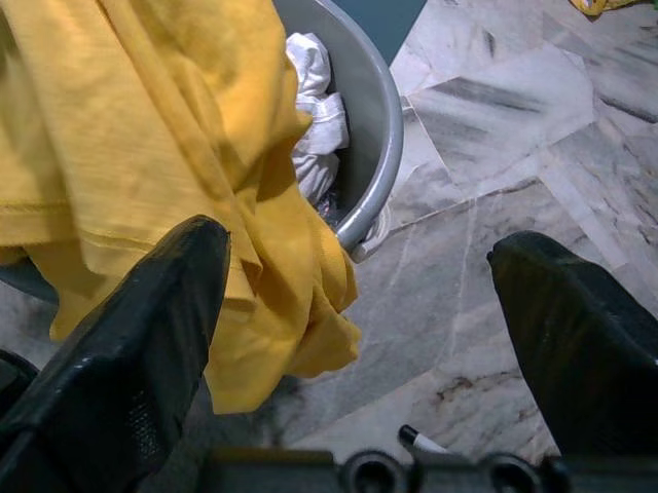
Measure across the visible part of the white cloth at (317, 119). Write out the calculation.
Real size ≈ 13.9 cm
Edge pixels: (313, 35), (322, 193)
Apparent size = sqrt((322 - 313)^2 + (193 - 35)^2) = 158 px
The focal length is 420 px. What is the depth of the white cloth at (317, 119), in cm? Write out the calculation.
Distance from the camera = focal length * real size / apparent size = 420 * 13.9 / 158 = 36.9 cm
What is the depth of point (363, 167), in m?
0.356
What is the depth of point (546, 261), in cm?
8.1
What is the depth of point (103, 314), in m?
0.064
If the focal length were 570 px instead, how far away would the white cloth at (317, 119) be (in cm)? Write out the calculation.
Distance from the camera = focal length * real size / apparent size = 570 * 13.9 / 158 = 50.1 cm
